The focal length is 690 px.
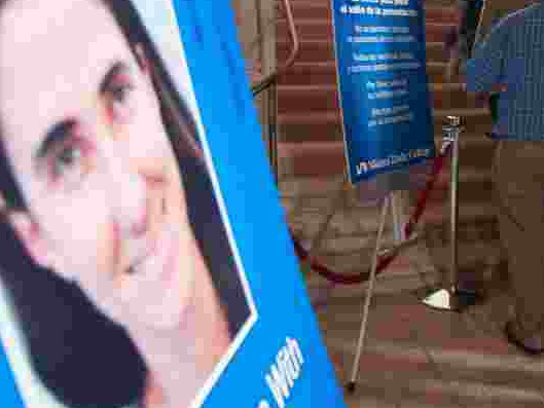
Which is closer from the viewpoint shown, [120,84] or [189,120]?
[120,84]

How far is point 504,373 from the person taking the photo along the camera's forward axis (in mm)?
2967

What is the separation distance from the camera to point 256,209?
1158 mm

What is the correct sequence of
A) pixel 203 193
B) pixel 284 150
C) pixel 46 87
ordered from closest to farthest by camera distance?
pixel 46 87, pixel 203 193, pixel 284 150

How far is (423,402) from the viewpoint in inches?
110

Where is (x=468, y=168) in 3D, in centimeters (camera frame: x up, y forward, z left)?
(25, 476, -138)

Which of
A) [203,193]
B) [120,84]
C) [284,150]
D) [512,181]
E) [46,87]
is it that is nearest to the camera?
[46,87]

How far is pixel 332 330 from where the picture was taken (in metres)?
3.56

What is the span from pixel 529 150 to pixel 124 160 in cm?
257

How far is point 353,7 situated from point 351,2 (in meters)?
0.02

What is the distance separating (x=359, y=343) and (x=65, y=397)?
2.31 metres

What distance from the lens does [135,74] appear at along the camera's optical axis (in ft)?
2.73

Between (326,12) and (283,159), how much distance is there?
86.9 inches

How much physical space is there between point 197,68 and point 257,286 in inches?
13.3

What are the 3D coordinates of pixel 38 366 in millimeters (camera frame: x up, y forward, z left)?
(-133, 604, 190)

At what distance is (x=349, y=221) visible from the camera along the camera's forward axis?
425cm

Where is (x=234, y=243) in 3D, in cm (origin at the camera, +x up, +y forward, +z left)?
(-6, 102, 5)

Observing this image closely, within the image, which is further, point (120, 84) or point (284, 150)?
point (284, 150)

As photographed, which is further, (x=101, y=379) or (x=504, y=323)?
(x=504, y=323)

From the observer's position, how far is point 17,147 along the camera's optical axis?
0.62 m

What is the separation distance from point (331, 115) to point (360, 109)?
2004mm

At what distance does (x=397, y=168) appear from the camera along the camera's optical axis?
3.04m

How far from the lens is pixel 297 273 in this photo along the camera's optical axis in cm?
129
